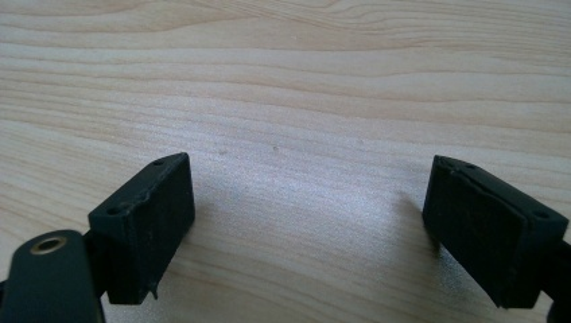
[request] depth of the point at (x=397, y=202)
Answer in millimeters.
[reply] approximately 104 mm
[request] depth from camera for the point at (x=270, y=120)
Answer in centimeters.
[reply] approximately 11.9 cm
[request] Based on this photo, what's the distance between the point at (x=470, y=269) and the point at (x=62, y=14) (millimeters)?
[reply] approximately 204 mm
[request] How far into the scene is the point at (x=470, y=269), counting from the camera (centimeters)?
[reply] approximately 7.3 cm
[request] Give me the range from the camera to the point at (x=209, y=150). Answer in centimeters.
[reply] approximately 11.2 cm
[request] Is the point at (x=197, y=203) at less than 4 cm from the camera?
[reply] no
